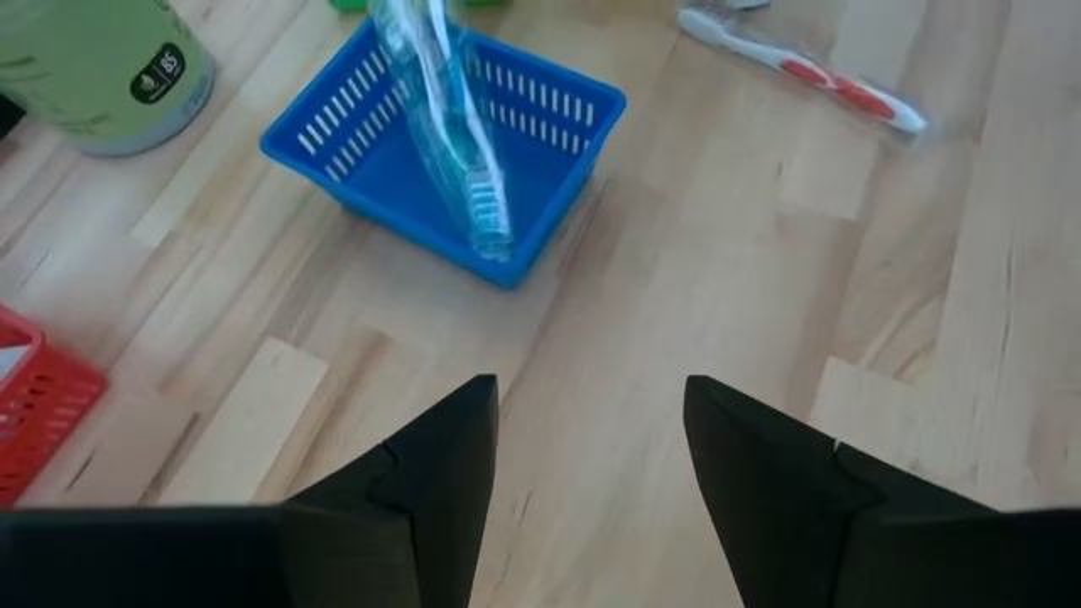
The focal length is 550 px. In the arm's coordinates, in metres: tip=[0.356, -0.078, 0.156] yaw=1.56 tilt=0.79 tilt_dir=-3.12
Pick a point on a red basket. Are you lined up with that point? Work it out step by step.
Red basket: pixel (51, 387)
Where the gripper would land if lowered vertically: (578, 497)
Error right in the image ≈ -0.250 m
Error up in the image ≈ 0.046 m
Image right, in the arm's axes = (cos(yaw), sin(yaw)) = (cos(1.56), sin(1.56)) = (0.011, 1.000)
Image up, in the arm's axes = (-sin(yaw), cos(yaw)) = (-1.000, 0.011)
Move = error right × image right + error up × image up = -0.250 × (0.011, 1.000) + 0.046 × (-1.000, 0.011) = (-0.049, -0.249) m
New position = tip + move = (0.356, -0.078) + (-0.049, -0.249) = (0.307, -0.327) m
Length of the move = √((-0.049)² + (-0.249)²) = 0.254 m
Lined up (within 0.02 m)? 0.254 ≥ 0.02, so no
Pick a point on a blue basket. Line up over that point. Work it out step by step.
Blue basket: pixel (340, 141)
Where the gripper would land if lowered vertically: (578, 497)
Error right in the image ≈ -0.130 m
Error up in the image ≈ 0.189 m
Image right, in the arm's axes = (cos(yaw), sin(yaw)) = (cos(1.56), sin(1.56)) = (0.011, 1.000)
Image up, in the arm's axes = (-sin(yaw), cos(yaw)) = (-1.000, 0.011)
Move = error right × image right + error up × image up = -0.130 × (0.011, 1.000) + 0.189 × (-1.000, 0.011) = (-0.190, -0.128) m
New position = tip + move = (0.356, -0.078) + (-0.190, -0.128) = (0.166, -0.206) m
Length of the move = √((-0.190)² + (-0.128)²) = 0.229 m
Lined up to begin with (within 0.02 m)? 0.229 ≥ 0.02, so no
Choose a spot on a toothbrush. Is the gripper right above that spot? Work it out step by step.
Toothbrush: pixel (875, 102)
Where the gripper would land if lowered vertically: (578, 497)
Error right in the image ≈ 0.177 m
Error up in the image ≈ 0.212 m
Image right, in the arm's axes = (cos(yaw), sin(yaw)) = (cos(1.56), sin(1.56)) = (0.011, 1.000)
Image up, in the arm's axes = (-sin(yaw), cos(yaw)) = (-1.000, 0.011)
Move = error right × image right + error up × image up = 0.177 × (0.011, 1.000) + 0.212 × (-1.000, 0.011) = (-0.210, 0.179) m
New position = tip + move = (0.356, -0.078) + (-0.210, 0.179) = (0.146, 0.101) m
Length of the move = √((-0.210)² + 0.179²) = 0.276 m
Lined up (within 0.02 m)? 0.276 ≥ 0.02, so no
